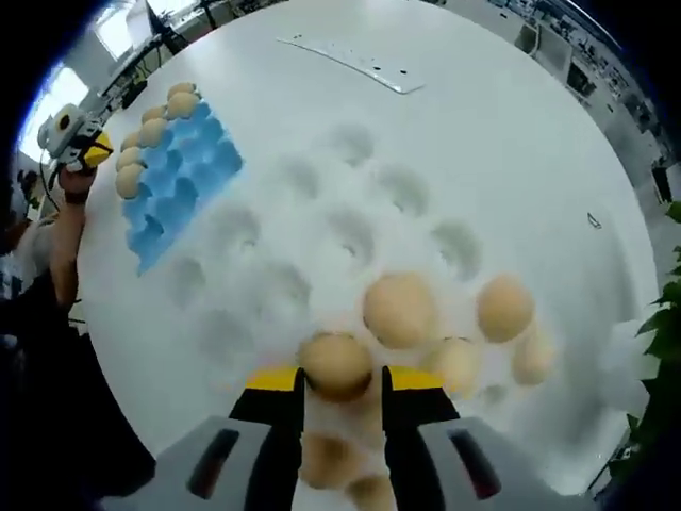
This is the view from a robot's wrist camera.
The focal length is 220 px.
How far back from the lens is the spot at <182, 415>?
A: 143 millimeters B: 70 millimeters
Answer: A
Tell me the distance from the viewpoint to the spot at <230, 318>.
A: 129 millimeters B: 183 millimeters C: 65 millimeters D: 92 millimeters
Answer: A
Distance from camera: which is greater, the spot at <253, 136> or the spot at <399, 355>?
A: the spot at <399, 355> B: the spot at <253, 136>
Answer: B
